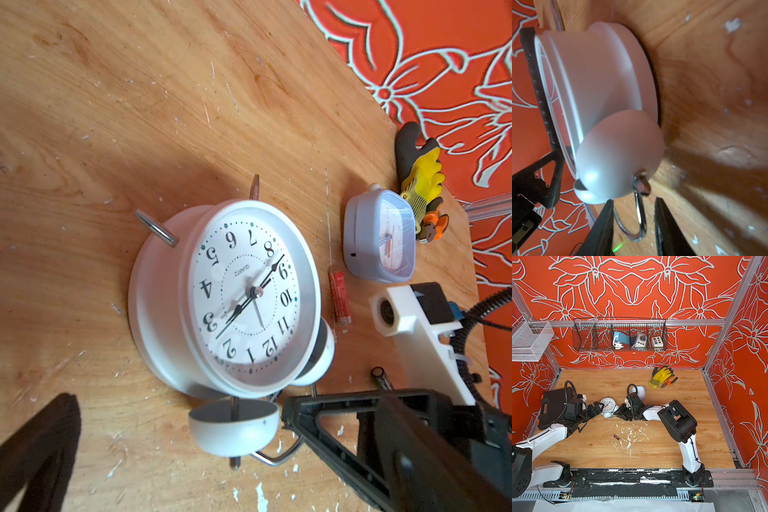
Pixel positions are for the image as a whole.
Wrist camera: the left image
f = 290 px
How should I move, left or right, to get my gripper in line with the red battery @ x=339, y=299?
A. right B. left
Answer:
A. right
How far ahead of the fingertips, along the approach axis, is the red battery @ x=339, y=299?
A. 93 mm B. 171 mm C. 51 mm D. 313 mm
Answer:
B. 171 mm
